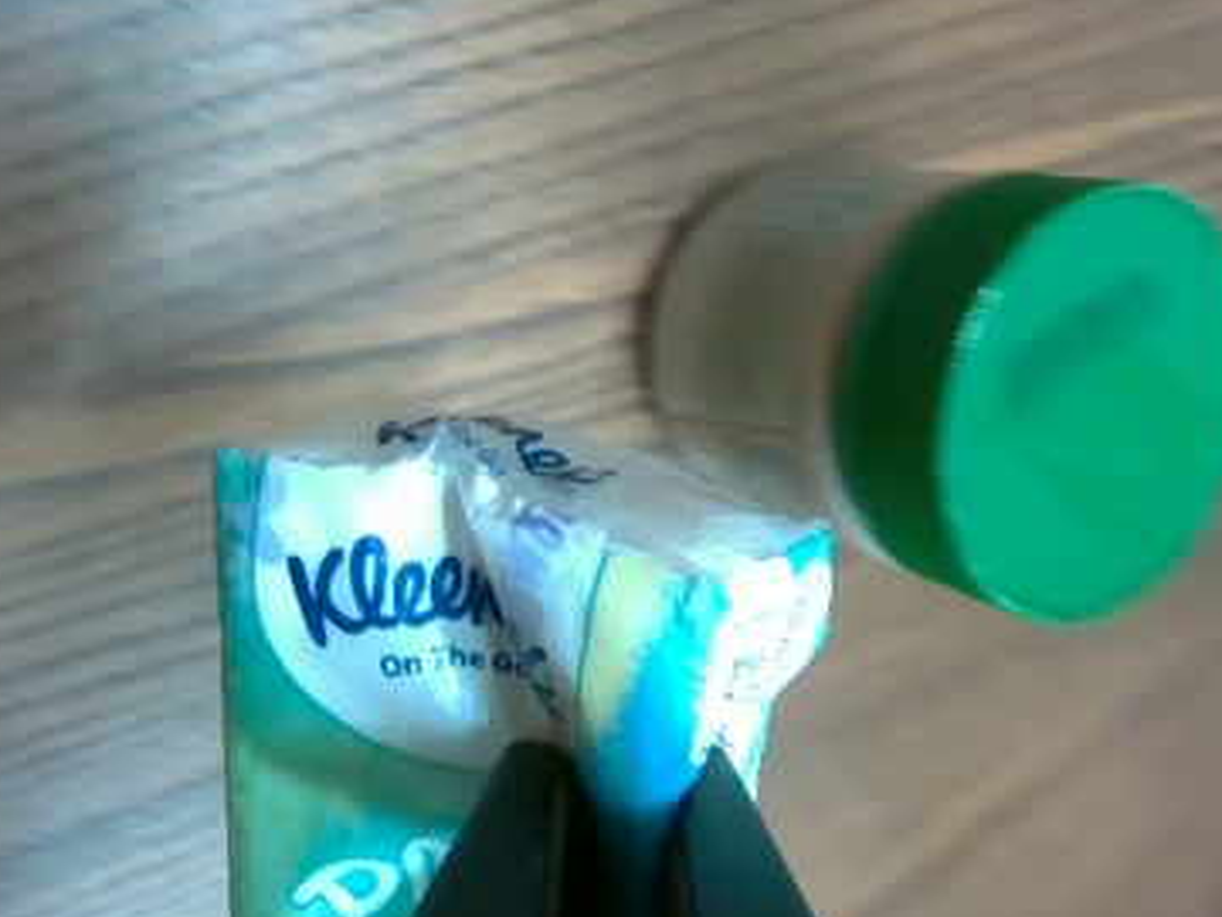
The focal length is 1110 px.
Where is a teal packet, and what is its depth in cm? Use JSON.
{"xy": [497, 582], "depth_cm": 9.3}
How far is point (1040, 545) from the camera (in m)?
0.159
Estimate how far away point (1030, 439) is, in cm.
15.4
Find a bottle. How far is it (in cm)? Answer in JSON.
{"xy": [955, 344], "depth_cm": 14.6}
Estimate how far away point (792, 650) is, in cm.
9.1
